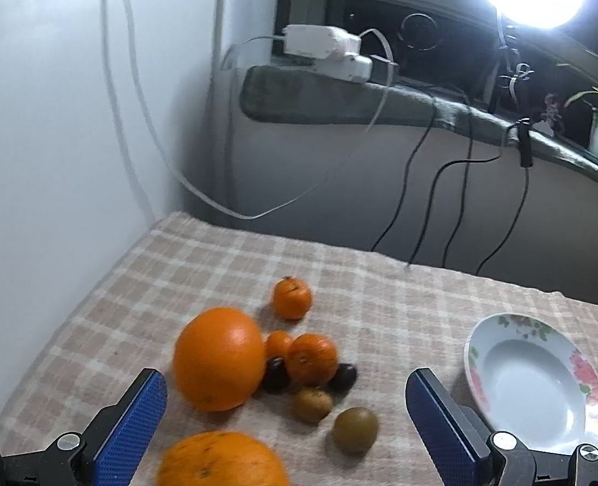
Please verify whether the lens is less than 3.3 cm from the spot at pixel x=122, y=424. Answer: No.
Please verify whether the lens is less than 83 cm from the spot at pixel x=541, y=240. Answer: Yes.
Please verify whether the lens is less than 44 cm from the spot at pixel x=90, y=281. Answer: Yes.
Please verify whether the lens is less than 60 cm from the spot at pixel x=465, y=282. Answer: Yes.
